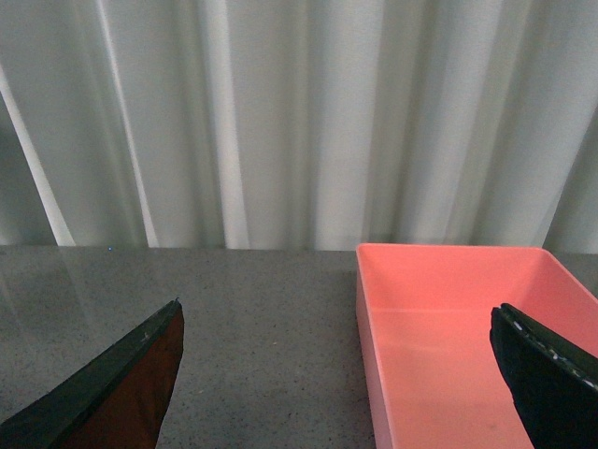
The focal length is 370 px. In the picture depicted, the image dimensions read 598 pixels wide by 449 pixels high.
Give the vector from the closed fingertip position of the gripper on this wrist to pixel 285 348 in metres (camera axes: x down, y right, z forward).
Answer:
(0.125, -0.025, 0.360)

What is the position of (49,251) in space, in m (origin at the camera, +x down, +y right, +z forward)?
(0.039, -0.439, 0.646)

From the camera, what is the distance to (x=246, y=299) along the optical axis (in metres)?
0.541

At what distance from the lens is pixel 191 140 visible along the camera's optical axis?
1.940 ft

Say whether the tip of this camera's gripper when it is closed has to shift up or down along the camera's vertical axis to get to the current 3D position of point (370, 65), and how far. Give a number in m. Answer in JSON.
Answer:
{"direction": "up", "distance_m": 0.245}

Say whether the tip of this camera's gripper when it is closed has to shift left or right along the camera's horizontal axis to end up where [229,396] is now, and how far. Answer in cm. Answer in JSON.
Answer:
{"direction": "left", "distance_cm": 8.3}

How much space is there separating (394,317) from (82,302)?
0.442m

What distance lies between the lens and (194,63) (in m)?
0.534

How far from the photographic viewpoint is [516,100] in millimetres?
544

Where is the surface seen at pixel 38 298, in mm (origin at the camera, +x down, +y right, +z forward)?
(102, -379, 537)

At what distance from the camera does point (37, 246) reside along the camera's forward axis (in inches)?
25.91

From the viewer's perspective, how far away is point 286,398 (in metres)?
0.399

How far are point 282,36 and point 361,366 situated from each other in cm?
43.5

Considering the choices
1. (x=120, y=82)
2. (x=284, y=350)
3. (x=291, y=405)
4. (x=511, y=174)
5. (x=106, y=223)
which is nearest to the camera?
(x=291, y=405)

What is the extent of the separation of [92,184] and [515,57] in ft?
2.219

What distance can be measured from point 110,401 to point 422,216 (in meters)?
0.601

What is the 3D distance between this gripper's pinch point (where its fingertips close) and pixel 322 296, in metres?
0.456

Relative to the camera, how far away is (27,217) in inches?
25.71

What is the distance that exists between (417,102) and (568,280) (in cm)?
30.8

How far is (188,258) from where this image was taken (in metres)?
0.634

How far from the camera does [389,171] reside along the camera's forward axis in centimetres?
60.8

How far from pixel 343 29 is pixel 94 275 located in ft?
1.697

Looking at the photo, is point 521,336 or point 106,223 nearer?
point 521,336

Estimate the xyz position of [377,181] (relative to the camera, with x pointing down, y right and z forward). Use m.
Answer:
(-0.079, 0.127, 0.609)

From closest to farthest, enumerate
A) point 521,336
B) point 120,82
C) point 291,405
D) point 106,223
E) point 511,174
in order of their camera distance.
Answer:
point 521,336 → point 291,405 → point 120,82 → point 511,174 → point 106,223

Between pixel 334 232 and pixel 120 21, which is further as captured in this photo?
pixel 334 232
